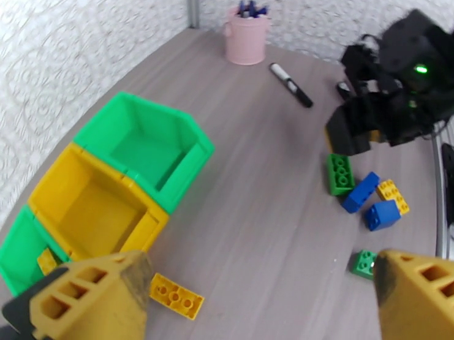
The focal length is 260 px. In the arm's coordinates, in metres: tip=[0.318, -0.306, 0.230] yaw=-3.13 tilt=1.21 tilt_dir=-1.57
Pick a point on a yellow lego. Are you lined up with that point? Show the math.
Yellow lego: at (165, 291)
Going straight down, the gripper lands at: (249, 311)
Gap right in the image ≈ -0.098 m
Gap up in the image ≈ 0.015 m
Image right, in the arm's axes = (cos(yaw), sin(yaw)) = (cos(-3.13), sin(-3.13)) = (-1.000, -0.012)
Image up, in the arm's axes = (-sin(yaw), cos(yaw)) = (0.012, -1.000)
Move = gap right * image right + gap up * image up = -0.098 * (-1.000, -0.012) + 0.015 * (0.012, -1.000) = (0.098, -0.014) m
Target = tip + move = (0.318, -0.306) + (0.098, -0.014) = (0.416, -0.320) m
Length of the move = sqrt(0.098^2 + (-0.014)^2) = 0.099 m
Lined up (within 0.02 m)? 0.099 >= 0.02, so no
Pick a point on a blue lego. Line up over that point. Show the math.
Blue lego: at (356, 198)
Going straight down, the gripper lands at: (249, 311)
Gap right in the image ≈ 0.143 m
Gap up in the image ≈ 0.140 m
Image right, in the arm's axes = (cos(yaw), sin(yaw)) = (cos(-3.13), sin(-3.13)) = (-1.000, -0.012)
Image up, in the arm's axes = (-sin(yaw), cos(yaw)) = (0.012, -1.000)
Move = gap right * image right + gap up * image up = 0.143 * (-1.000, -0.012) + 0.140 * (0.012, -1.000) = (-0.141, -0.142) m
Target = tip + move = (0.318, -0.306) + (-0.141, -0.142) = (0.177, -0.448) m
Length of the move = sqrt((-0.141)^2 + (-0.142)^2) = 0.200 m
Lined up before the move (within 0.02 m)? 0.200 >= 0.02, so no
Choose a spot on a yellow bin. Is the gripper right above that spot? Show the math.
Yellow bin: at (90, 207)
Going straight down, the gripper lands at: (249, 311)
Gap right in the image ≈ -0.240 m
Gap up in the image ≈ 0.116 m
Image right, in the arm's axes = (cos(yaw), sin(yaw)) = (cos(-3.13), sin(-3.13)) = (-1.000, -0.012)
Image up, in the arm's axes = (-sin(yaw), cos(yaw)) = (0.012, -1.000)
Move = gap right * image right + gap up * image up = -0.240 * (-1.000, -0.012) + 0.116 * (0.012, -1.000) = (0.241, -0.113) m
Target = tip + move = (0.318, -0.306) + (0.241, -0.113) = (0.559, -0.419) m
Length of the move = sqrt(0.241^2 + (-0.113)^2) = 0.266 m
Lined up (within 0.02 m)? 0.266 >= 0.02, so no
